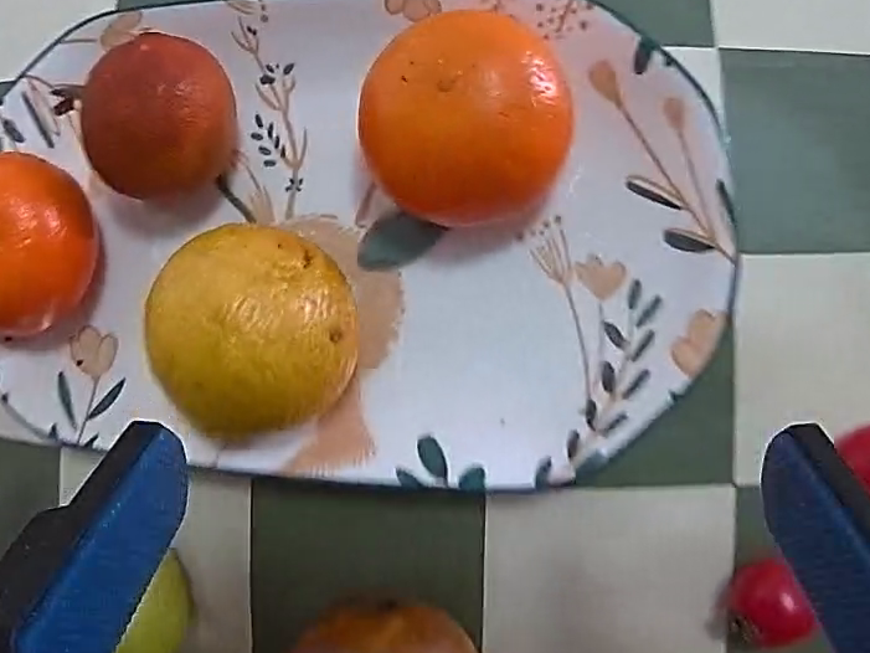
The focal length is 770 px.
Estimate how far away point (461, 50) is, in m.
0.21
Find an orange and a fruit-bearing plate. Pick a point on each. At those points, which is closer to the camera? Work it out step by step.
Orange: pixel (466, 107), depth ≈ 20.6 cm
Fruit-bearing plate: pixel (521, 353), depth ≈ 23.6 cm
Comparison: 20.6 < 23.6
Answer: orange
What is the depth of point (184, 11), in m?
0.26
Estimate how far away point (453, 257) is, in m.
0.25
